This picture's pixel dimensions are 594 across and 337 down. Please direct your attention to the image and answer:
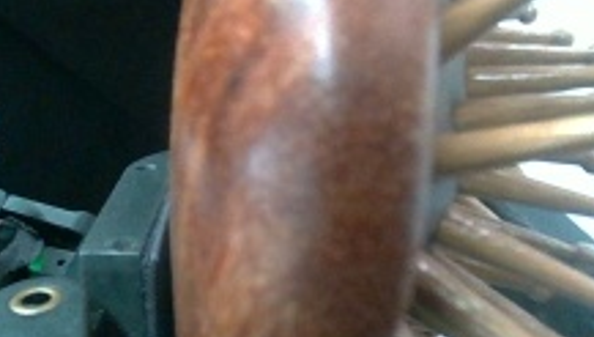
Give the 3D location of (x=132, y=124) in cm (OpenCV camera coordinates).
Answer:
(-33.4, -8.9, 118.8)

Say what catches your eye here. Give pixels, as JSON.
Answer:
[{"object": "wooden bristles", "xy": [557, 135]}]

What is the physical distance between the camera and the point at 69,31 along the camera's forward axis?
106.7 centimetres

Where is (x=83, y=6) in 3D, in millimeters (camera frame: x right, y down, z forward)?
(-390, -294, 1060)

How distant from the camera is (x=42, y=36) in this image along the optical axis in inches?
41.24

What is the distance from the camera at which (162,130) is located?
47.93 inches

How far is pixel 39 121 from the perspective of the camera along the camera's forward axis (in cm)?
109.9

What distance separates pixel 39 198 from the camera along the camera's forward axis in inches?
45.20

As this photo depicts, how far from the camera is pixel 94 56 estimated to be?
3.616 feet

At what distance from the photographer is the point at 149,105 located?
1.186 meters

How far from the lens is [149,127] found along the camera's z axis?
1.203m
